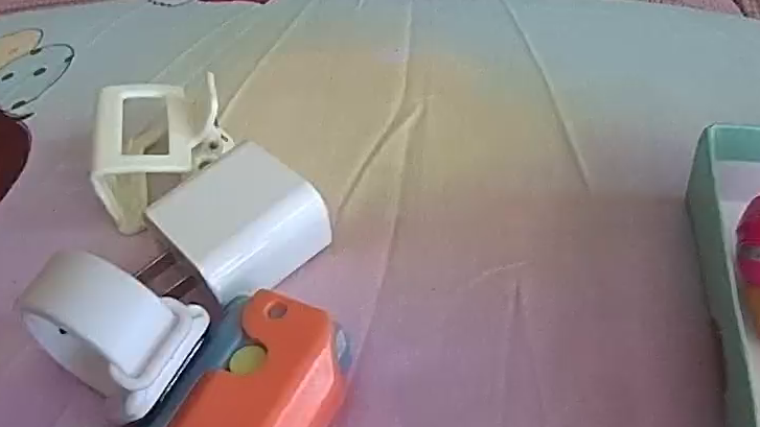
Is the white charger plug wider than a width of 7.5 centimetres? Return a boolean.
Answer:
false
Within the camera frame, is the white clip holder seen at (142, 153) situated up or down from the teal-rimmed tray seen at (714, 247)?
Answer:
up
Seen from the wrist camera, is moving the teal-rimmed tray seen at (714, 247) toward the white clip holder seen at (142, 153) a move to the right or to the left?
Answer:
left
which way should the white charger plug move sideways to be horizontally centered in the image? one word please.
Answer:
right
